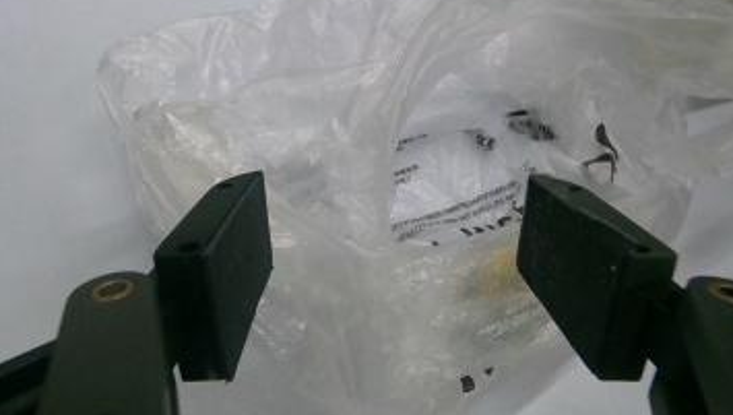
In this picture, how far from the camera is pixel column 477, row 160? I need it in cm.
approximately 25.4 centimeters
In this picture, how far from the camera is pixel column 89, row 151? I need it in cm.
approximately 21.8 centimeters
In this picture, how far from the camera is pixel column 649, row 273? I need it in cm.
approximately 7.7 centimeters
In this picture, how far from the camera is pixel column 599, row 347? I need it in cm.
approximately 8.3 centimeters
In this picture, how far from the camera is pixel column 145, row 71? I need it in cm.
approximately 21.2 centimeters
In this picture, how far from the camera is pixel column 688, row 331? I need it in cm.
approximately 6.6 centimeters
